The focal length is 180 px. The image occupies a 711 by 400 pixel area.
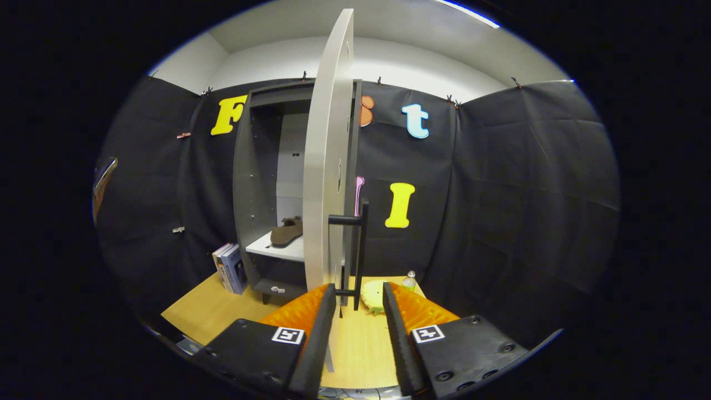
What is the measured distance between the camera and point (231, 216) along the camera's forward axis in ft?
2.695

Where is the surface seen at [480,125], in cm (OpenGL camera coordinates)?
(65.3, 50.9, -73.0)

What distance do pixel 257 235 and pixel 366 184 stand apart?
1.942 ft

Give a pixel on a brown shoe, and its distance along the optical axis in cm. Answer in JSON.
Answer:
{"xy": [286, 231], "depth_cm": 58.9}

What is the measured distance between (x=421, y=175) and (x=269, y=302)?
103.3 cm

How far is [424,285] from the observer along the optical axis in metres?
1.148

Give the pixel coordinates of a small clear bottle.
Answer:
(410, 280)

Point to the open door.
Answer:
(328, 161)

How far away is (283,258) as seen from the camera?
1.646 ft

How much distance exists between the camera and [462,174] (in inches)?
35.81

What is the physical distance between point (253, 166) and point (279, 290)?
0.499 meters

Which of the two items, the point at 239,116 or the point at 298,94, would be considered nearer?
the point at 298,94

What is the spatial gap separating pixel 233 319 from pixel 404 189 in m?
1.072

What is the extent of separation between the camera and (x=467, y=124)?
2.723ft

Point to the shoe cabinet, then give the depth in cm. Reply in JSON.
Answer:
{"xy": [261, 183], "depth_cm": 59.5}

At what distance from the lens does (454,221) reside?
97.7 centimetres

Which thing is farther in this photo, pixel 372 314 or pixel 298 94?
pixel 372 314

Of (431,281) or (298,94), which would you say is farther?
(431,281)

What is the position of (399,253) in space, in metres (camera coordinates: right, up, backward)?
(0.238, -0.316, -1.049)

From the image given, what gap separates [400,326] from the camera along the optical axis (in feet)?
0.245

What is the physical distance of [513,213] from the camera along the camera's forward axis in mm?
585

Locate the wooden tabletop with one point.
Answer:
(208, 314)
